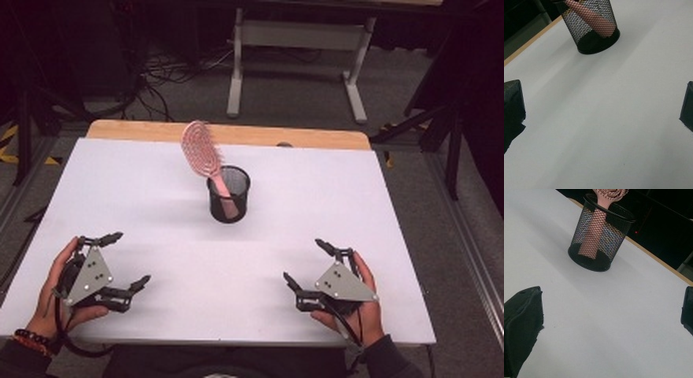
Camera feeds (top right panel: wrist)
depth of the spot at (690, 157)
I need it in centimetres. Roughly 14 cm.
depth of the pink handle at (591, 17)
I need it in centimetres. Roughly 26 cm.
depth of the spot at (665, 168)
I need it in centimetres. Roughly 14 cm.
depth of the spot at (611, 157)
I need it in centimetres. Roughly 16 cm.
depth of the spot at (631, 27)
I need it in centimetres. Roughly 31 cm.
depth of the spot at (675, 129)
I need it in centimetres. Roughly 16 cm.
